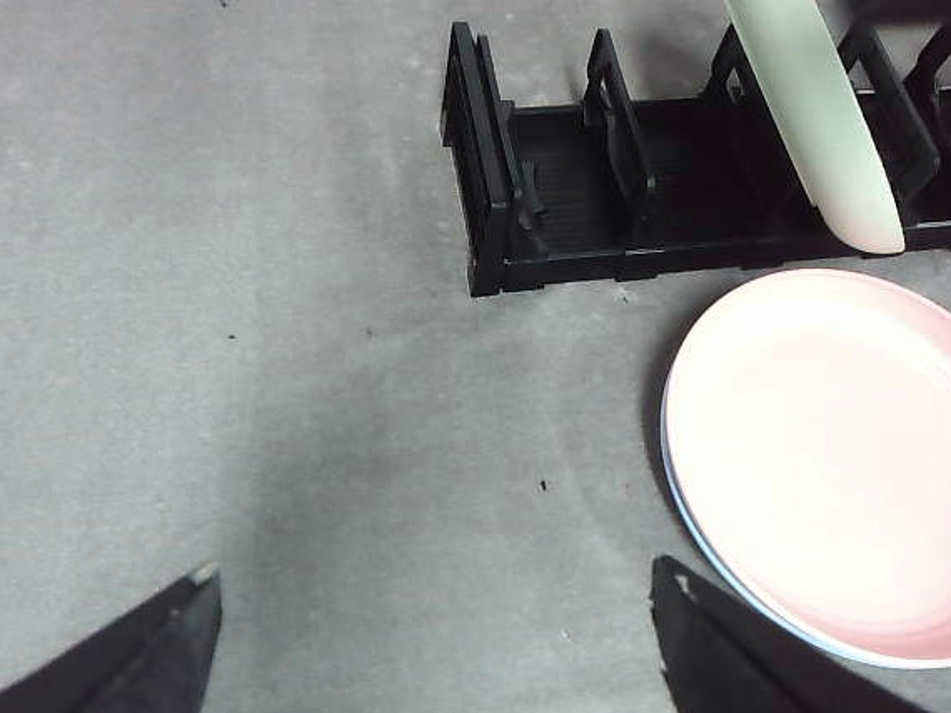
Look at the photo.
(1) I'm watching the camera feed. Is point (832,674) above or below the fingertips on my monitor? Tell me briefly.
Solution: Point (832,674) appears below the fingertips in the frame.
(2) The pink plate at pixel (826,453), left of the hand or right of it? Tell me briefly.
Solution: From what I can see, right.
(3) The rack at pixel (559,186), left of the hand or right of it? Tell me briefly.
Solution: From what I can see, right.
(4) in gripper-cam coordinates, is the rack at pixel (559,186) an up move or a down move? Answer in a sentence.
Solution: Move the hand up.
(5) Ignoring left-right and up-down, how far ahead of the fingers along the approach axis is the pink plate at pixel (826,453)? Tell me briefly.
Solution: Something like 25.3cm.
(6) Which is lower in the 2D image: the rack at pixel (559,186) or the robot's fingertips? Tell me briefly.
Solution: In the 2D image, the robot's fingertips appear lower than the rack at pixel (559,186).
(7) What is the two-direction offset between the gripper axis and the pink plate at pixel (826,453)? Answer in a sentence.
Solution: It's 19.9cm to the right and 9.1cm down in the gripper's frame.
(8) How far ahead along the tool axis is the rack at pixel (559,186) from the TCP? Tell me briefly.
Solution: 35.6cm ahead.
